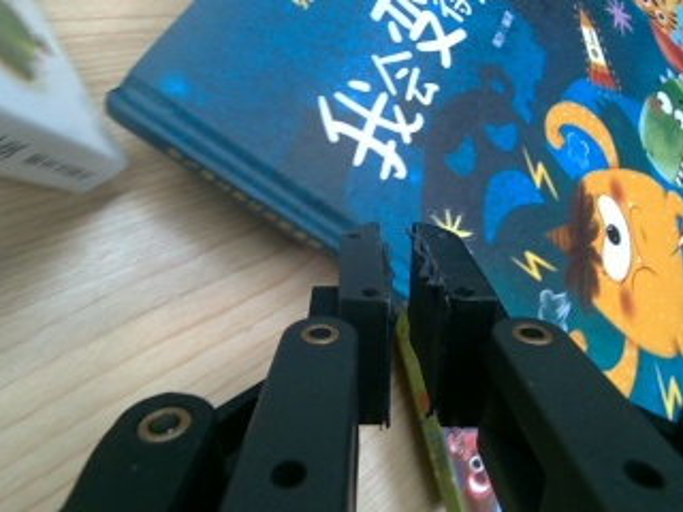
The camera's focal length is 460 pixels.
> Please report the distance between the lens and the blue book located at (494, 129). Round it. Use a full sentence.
The distance between the lens and the blue book located at (494, 129) is 17 cm.
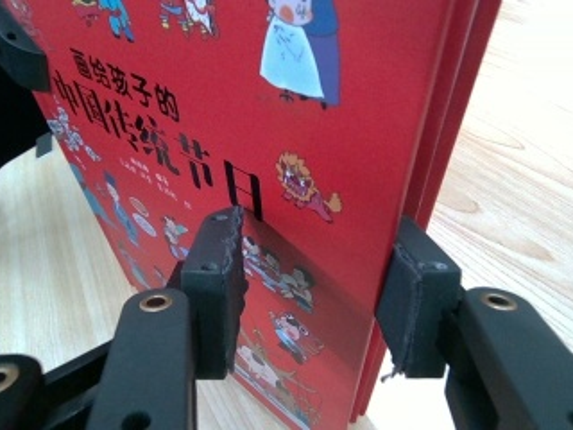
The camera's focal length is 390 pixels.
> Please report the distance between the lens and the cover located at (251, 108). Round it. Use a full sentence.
The distance between the lens and the cover located at (251, 108) is 8 cm.
